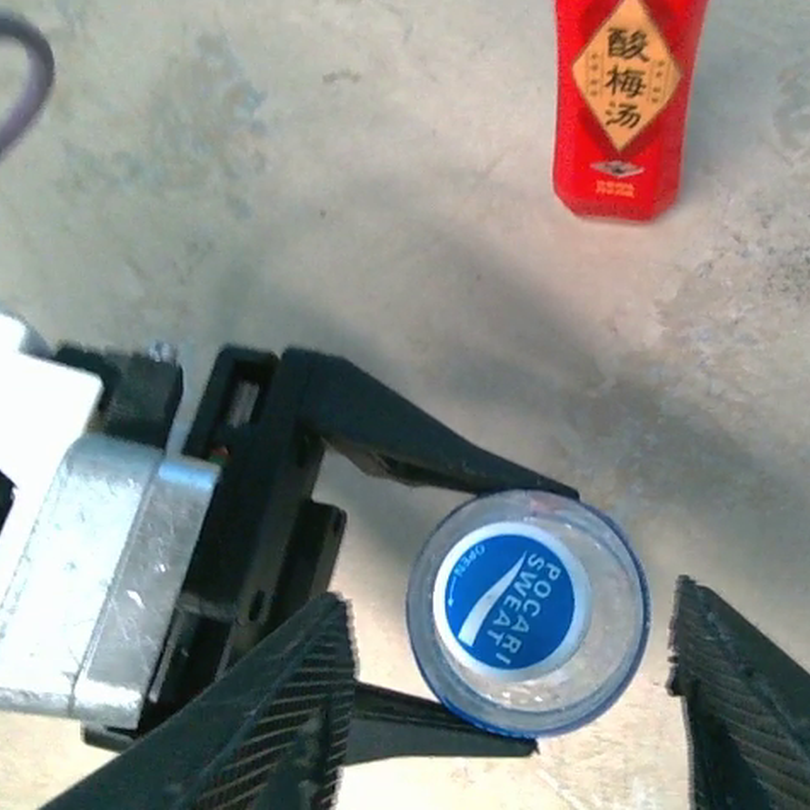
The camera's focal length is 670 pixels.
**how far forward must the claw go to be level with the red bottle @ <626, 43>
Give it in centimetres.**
20.0

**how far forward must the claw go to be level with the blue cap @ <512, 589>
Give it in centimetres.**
2.6

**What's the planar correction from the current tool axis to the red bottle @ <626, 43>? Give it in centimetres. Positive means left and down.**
-4.0, -7.5

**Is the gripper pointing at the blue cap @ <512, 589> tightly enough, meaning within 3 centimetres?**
yep

